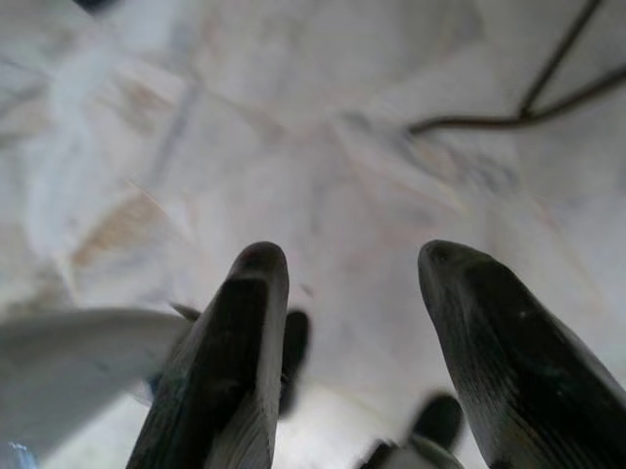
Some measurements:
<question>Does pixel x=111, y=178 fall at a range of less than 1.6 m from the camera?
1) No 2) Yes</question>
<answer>2)</answer>
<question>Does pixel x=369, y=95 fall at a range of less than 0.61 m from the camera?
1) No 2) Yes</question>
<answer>1)</answer>
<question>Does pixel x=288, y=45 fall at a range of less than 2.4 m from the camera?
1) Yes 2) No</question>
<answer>1)</answer>
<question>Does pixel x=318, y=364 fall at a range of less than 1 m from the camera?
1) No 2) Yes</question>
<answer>2)</answer>
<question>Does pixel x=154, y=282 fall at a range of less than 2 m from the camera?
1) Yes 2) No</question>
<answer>1)</answer>
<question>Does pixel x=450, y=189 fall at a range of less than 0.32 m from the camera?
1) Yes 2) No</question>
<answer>2)</answer>
